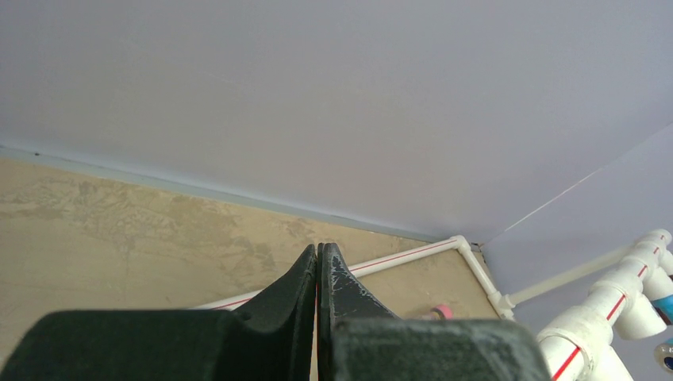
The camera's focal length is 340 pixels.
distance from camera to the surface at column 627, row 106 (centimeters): 64.3
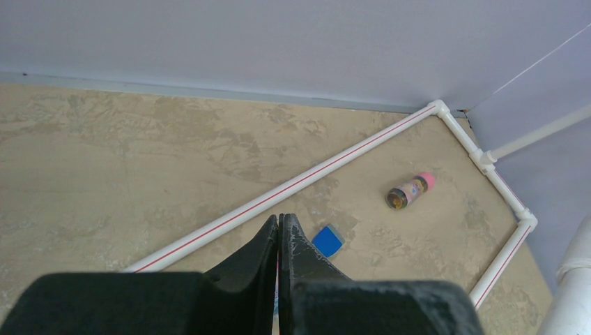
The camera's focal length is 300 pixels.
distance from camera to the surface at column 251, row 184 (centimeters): 52.5
